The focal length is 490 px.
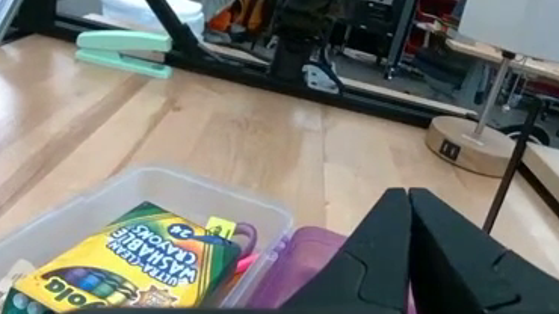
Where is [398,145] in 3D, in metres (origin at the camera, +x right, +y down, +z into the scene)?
(0.167, -0.016, 0.670)

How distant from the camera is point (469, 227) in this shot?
0.08 meters

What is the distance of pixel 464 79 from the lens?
9.999ft

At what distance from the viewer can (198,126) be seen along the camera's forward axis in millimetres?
582

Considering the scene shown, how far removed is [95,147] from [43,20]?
343mm

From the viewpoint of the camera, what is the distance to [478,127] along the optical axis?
67.0 cm

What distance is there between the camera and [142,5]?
7.092 ft

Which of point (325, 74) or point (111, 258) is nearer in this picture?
point (111, 258)

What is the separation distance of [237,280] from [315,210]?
0.14 metres

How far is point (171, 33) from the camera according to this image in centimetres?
72.5

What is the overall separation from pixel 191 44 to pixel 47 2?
20.0 centimetres

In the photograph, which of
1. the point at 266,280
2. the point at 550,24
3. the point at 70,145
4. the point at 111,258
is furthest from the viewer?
the point at 550,24

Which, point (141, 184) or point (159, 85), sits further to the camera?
point (159, 85)

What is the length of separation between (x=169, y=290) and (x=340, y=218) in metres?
0.22

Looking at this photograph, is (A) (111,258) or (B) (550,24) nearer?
(A) (111,258)

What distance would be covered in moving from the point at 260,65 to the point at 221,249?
0.51m

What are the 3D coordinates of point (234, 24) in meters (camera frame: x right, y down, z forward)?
(-0.323, -0.996, 3.711)

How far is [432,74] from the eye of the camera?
10.817ft

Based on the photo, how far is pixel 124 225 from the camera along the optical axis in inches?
12.26

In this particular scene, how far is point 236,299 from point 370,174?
298 millimetres

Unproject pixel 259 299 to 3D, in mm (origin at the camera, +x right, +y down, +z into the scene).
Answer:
(-12, 94, 336)

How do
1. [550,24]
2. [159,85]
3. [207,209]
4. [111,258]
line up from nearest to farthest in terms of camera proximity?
[111,258]
[207,209]
[550,24]
[159,85]

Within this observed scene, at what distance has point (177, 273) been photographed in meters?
0.29
